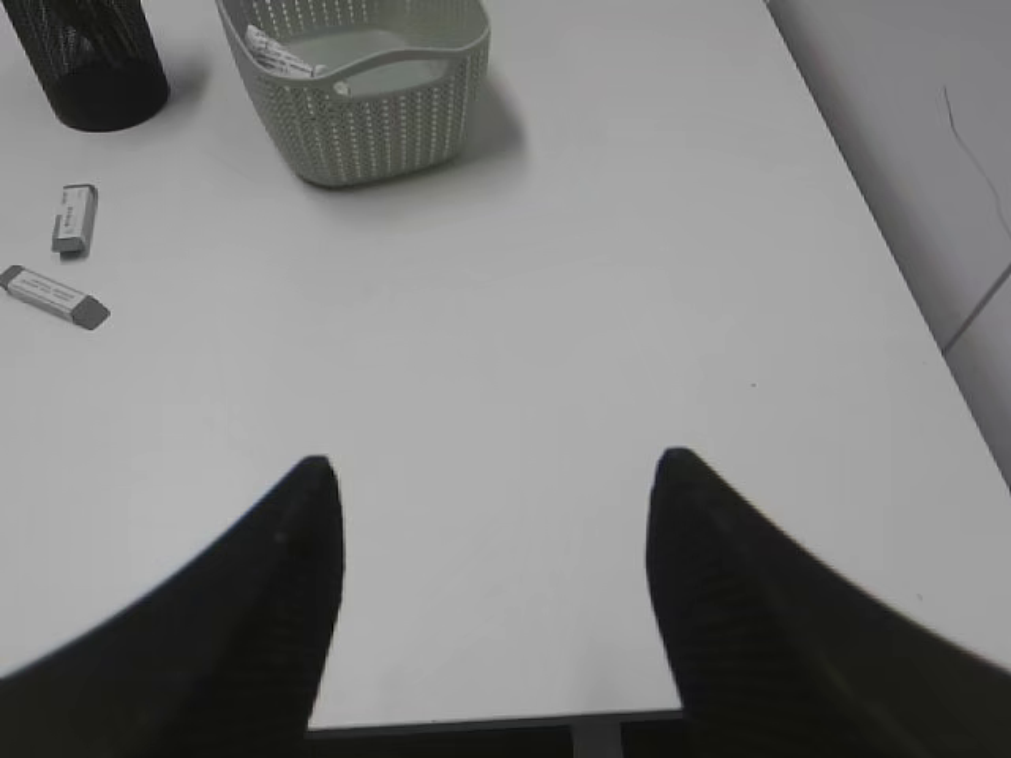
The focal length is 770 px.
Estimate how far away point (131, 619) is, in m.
0.076
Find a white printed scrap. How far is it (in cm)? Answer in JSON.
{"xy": [269, 51], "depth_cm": 51.9}
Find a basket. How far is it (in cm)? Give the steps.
Location: (387, 111)
Opposite edges: (248, 93), (477, 93)
Size in pixels = 477 - 248 = 229 px
True size ~ 13.5 cm
Distance from the camera = focal length * true size / size in pixels = 770 * 13.5 / 229 = 45.4 cm
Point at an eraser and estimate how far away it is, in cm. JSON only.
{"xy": [79, 204], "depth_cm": 47.0}
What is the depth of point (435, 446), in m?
0.384
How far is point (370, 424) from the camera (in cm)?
39.1
